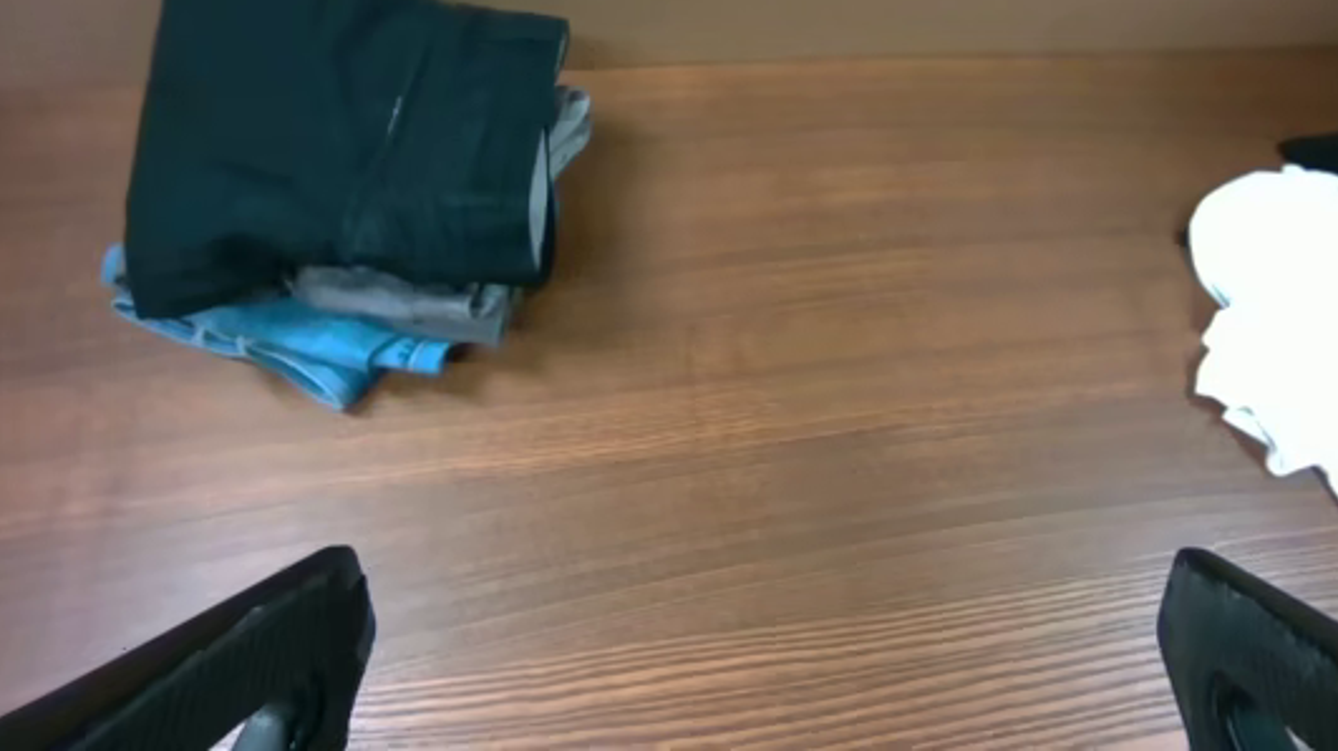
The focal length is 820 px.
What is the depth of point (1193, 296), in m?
0.69
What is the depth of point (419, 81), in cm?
54.0
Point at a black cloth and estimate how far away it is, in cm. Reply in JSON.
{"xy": [343, 124], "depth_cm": 51.0}
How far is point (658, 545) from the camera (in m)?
0.52
